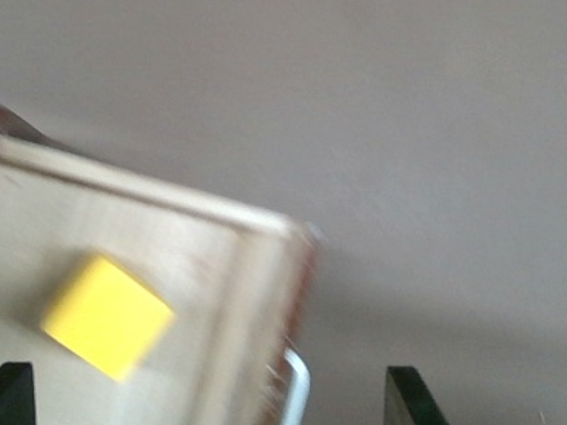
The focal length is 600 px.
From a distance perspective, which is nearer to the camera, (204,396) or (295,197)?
(204,396)

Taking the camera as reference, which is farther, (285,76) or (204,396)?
(285,76)

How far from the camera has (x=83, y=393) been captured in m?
0.373

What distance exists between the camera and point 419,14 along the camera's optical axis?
0.550 m

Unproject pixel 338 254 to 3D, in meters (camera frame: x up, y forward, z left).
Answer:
(-0.037, 0.539, -0.048)

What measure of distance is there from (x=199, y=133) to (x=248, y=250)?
0.146 meters

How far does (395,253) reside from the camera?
55.4cm

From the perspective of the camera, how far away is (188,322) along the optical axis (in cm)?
39.0

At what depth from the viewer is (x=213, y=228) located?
1.284 feet

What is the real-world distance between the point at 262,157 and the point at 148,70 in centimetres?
12.1

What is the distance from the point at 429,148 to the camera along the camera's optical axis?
0.559m

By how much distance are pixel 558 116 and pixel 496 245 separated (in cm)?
14.4

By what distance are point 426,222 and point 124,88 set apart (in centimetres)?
29.6

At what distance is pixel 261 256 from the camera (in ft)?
1.255

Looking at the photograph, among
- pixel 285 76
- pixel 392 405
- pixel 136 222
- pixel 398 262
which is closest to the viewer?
pixel 392 405

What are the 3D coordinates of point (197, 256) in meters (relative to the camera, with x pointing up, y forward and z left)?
(-0.028, 0.389, 0.056)

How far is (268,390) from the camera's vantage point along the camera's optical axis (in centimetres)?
34.3

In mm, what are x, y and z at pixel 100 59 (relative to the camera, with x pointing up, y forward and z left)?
(125, 472, 149)

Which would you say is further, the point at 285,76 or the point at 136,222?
the point at 285,76

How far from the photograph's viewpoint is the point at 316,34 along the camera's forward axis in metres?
0.523

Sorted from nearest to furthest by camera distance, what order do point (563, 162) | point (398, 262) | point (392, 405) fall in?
point (392, 405) < point (398, 262) < point (563, 162)

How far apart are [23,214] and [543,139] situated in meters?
0.480

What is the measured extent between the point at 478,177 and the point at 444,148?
4.5cm
